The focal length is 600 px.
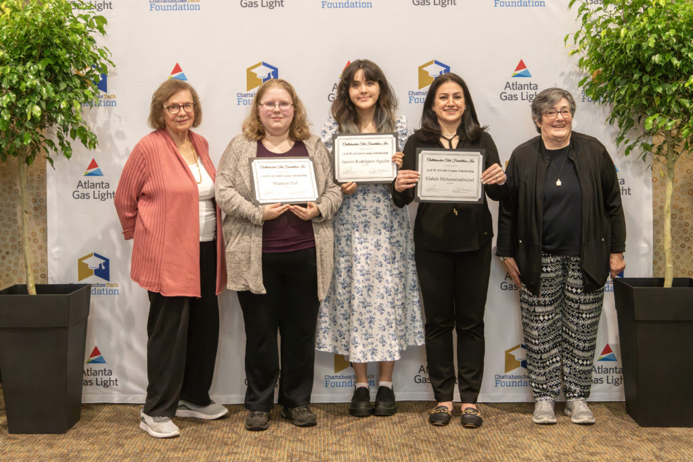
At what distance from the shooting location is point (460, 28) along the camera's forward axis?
332 centimetres

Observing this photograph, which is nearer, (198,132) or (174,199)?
(174,199)

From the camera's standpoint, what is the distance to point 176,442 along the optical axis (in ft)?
9.43

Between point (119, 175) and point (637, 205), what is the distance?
2906 millimetres

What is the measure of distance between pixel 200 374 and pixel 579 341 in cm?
196

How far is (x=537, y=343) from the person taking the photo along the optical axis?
3.08 meters

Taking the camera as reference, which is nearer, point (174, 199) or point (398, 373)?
point (174, 199)

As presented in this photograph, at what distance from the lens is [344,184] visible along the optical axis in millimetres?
2992

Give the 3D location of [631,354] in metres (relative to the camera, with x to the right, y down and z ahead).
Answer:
(1.45, 0.63, 3.06)

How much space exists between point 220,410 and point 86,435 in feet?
2.14

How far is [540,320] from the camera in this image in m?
3.05

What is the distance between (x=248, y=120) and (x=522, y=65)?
1.55 meters

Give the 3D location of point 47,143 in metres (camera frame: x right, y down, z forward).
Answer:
(-1.52, -0.44, 3.05)

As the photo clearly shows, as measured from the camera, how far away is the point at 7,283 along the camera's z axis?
357cm

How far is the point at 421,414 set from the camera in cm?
321

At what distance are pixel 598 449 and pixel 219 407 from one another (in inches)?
74.3

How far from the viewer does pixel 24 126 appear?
2.89 metres

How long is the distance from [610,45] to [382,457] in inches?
87.9

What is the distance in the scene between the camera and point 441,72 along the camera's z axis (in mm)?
3338

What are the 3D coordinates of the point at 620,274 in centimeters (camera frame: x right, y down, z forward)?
(156, 25, 341)
